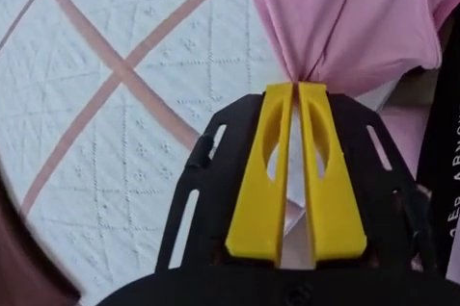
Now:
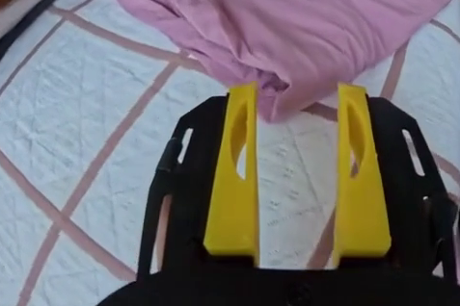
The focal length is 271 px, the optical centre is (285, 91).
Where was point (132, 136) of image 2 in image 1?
out of view
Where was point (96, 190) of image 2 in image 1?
out of view
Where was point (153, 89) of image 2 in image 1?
out of view
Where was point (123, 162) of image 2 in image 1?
out of view
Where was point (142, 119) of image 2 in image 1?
out of view
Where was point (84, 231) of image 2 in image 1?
out of view
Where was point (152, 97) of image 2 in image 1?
out of view
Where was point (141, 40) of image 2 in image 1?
out of view
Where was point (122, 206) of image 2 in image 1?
out of view
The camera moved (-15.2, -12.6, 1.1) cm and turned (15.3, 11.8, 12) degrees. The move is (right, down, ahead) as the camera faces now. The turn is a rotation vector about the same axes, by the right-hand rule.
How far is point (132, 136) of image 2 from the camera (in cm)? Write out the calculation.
In image 1: out of view, so can't triangulate
Estimated depth: about 22.9 cm
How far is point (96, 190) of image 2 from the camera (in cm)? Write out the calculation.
In image 1: out of view, so can't triangulate
Estimated depth: about 20.0 cm
